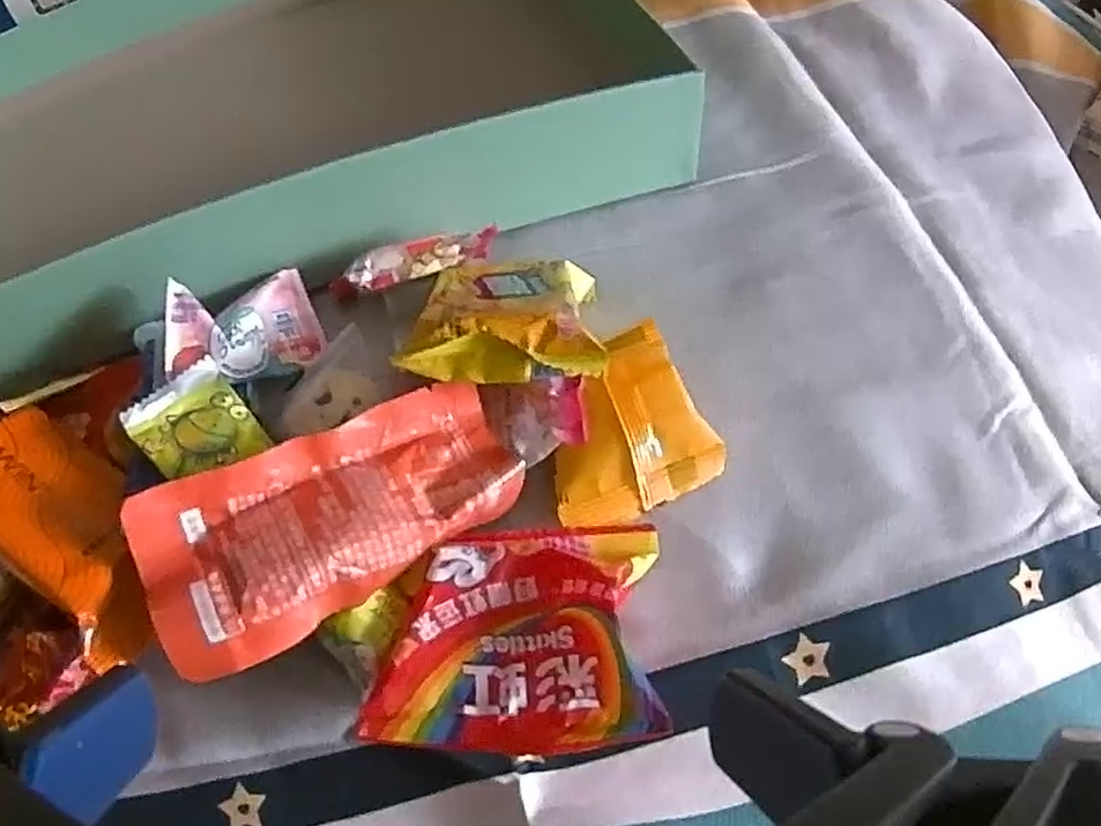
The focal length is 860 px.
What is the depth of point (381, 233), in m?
0.328
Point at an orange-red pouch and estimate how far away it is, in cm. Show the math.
Location: (314, 534)
Endpoints: (146, 598), (519, 457)
Size in pixels = √((519 − 146)² + (598 − 457)²) = 399 px
Actual size ≈ 12.1 cm
Depth = focal length × actual size / size in pixels = 860 × 12.1 / 399 = 26.1 cm
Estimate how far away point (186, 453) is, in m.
0.268
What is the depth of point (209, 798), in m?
0.251
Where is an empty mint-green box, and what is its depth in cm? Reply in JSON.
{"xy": [280, 193], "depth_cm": 30.1}
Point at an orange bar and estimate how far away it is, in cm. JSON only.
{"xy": [27, 503], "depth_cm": 26.4}
